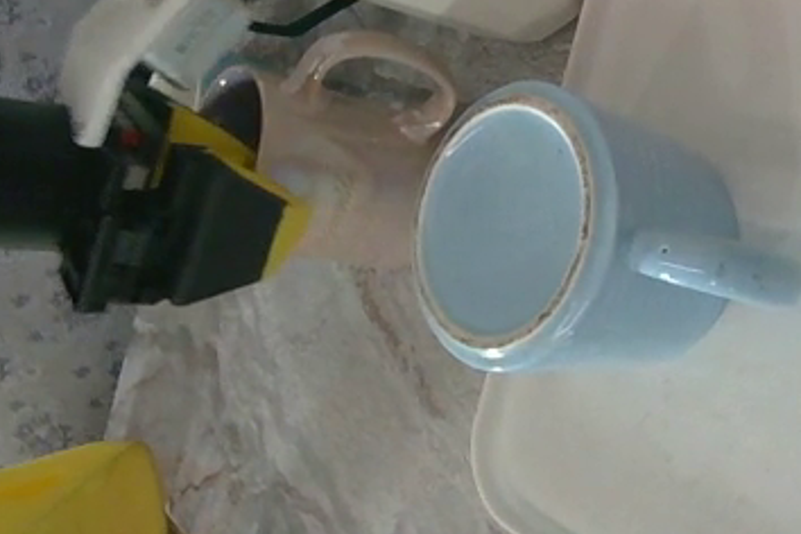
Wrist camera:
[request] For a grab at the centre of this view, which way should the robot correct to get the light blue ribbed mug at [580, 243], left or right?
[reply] right
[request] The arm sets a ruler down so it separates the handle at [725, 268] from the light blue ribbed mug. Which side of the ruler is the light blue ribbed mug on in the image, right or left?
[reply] left
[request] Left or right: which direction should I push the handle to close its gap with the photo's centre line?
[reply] left
